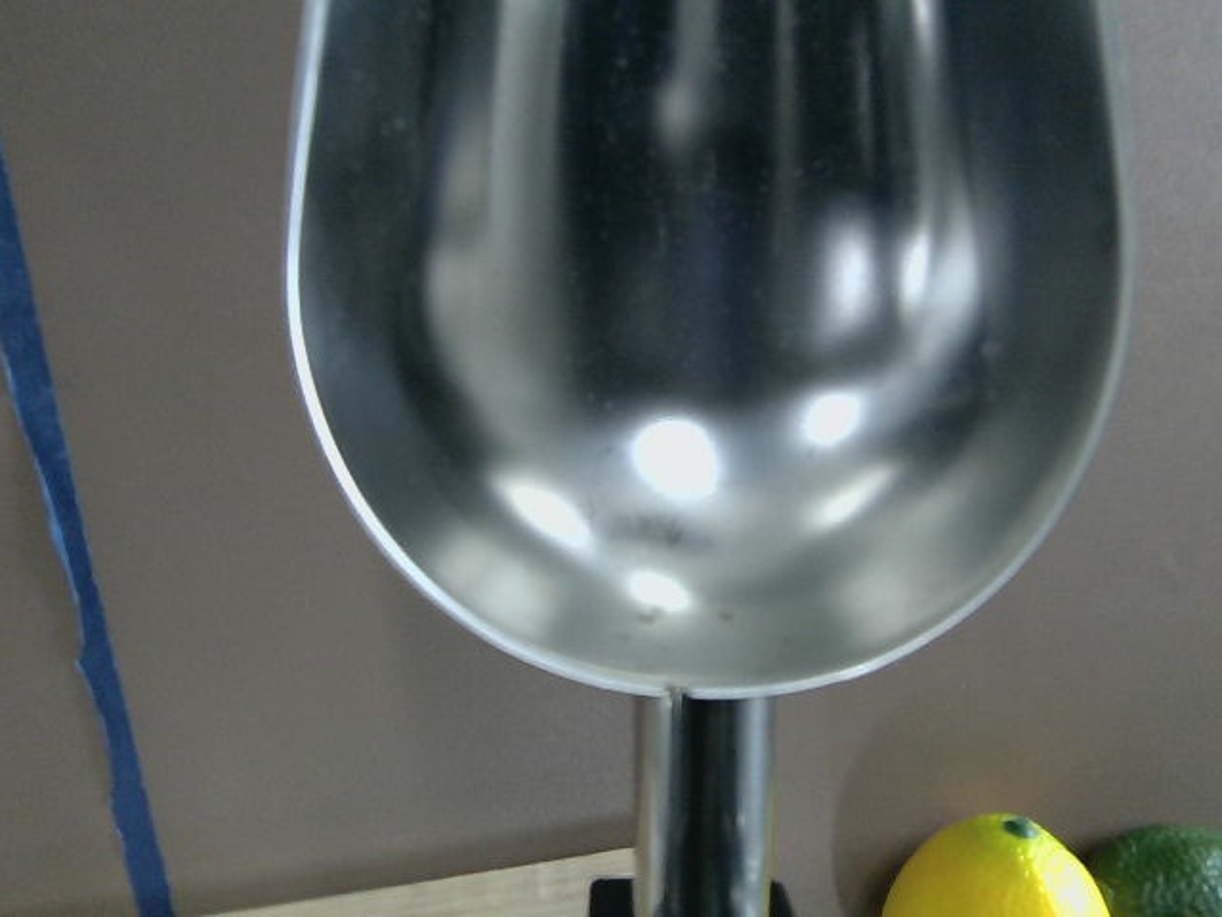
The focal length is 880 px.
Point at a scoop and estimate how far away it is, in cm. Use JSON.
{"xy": [867, 237], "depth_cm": 14.5}
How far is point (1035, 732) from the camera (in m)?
0.277
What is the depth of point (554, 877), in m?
0.255
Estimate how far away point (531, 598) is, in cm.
12.2
